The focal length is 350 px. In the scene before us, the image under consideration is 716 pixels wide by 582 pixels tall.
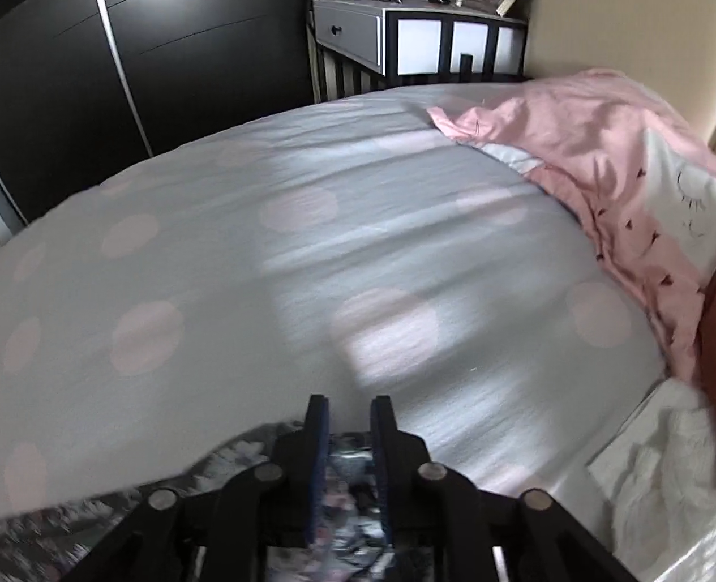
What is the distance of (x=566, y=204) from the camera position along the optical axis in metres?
0.32

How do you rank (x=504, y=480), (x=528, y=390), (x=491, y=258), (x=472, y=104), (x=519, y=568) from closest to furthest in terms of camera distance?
(x=519, y=568) < (x=504, y=480) < (x=528, y=390) < (x=491, y=258) < (x=472, y=104)

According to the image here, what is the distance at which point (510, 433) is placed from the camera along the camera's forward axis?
18.9cm

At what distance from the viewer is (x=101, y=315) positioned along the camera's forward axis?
24.7 centimetres

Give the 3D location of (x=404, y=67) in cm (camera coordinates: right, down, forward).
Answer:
(9.3, -44.8, 59.3)

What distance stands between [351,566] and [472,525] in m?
0.13

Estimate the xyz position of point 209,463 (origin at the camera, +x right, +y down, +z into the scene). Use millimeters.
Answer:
(-90, 103, 179)

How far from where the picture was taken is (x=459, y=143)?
393 millimetres

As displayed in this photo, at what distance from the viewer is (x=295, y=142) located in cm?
39.6

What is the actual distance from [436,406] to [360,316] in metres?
0.08

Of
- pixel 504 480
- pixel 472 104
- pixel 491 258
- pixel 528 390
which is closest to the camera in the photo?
pixel 504 480

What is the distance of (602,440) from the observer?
180 millimetres

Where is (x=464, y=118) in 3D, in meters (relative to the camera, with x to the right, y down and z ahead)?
(0.137, -0.225, 0.399)

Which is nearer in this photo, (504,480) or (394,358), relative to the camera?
(504,480)

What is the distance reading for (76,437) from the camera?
0.18 m

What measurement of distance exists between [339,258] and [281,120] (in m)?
0.28

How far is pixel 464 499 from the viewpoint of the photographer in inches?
2.51

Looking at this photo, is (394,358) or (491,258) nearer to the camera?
(394,358)

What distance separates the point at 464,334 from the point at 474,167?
8.60 inches

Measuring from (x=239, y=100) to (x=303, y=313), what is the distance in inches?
46.44

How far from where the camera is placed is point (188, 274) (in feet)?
0.89

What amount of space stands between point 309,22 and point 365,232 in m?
0.96

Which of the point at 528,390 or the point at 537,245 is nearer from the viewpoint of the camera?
the point at 528,390
